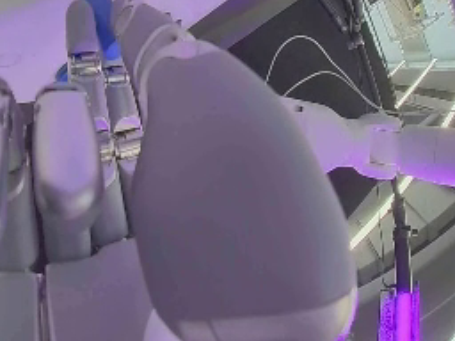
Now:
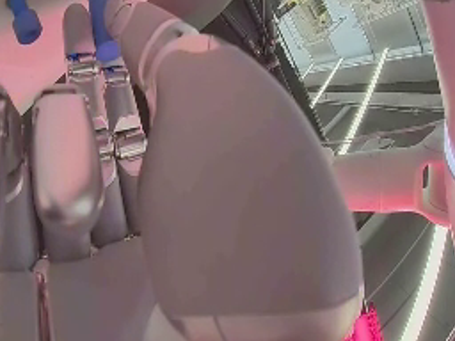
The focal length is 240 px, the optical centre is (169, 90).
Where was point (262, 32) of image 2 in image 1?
[349, 11]
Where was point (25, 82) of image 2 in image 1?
[188, 14]
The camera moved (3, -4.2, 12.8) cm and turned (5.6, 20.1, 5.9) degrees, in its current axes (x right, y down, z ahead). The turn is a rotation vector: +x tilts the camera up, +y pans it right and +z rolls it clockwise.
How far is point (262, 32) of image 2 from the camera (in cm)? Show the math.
Same point in image 1: (349, 11)
Lens distortion: too large to triangulate
Depth: about 65.4 cm
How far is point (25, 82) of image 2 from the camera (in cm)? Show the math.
Same point in image 1: (188, 14)
Lens distortion: too large to triangulate
Depth: about 18.4 cm
